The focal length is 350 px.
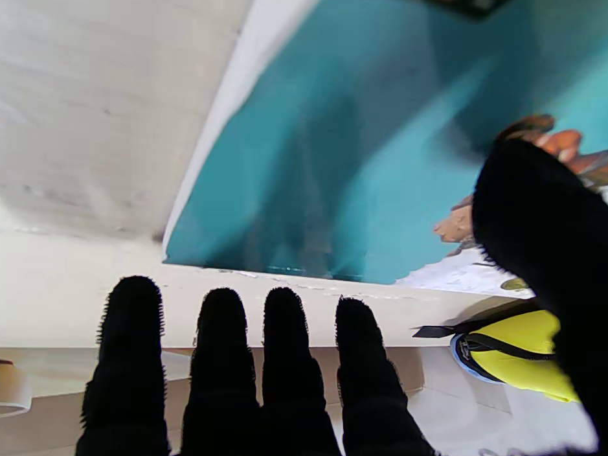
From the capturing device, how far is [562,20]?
0.056 m

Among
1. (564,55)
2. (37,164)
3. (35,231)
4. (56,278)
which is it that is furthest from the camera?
(56,278)

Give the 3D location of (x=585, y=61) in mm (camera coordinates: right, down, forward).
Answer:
(54, -32, 63)

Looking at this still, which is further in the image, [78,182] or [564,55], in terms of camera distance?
[78,182]

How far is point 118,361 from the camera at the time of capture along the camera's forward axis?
0.095 m

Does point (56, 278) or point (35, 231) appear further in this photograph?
point (56, 278)

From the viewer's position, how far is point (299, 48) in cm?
6.2

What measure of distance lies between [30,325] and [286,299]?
0.263 meters

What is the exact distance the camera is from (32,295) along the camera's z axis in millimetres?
211

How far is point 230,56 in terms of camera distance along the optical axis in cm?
6.7

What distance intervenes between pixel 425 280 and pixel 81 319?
0.828 ft

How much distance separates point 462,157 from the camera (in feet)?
0.299

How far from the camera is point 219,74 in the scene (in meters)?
0.071

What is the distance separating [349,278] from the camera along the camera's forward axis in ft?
0.642

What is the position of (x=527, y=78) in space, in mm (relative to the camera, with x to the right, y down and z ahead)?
(44, -30, 67)

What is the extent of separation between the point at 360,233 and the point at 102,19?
0.101 m

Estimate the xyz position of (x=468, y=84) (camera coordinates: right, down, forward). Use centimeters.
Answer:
(3.3, -2.9, 6.8)

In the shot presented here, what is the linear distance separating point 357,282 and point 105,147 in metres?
0.149

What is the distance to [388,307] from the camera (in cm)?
27.5

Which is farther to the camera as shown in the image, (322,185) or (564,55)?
(322,185)

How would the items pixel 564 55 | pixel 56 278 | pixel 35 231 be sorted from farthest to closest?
pixel 56 278
pixel 35 231
pixel 564 55

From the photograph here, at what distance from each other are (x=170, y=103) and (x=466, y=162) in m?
0.074

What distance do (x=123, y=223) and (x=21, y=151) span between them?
4.3 cm
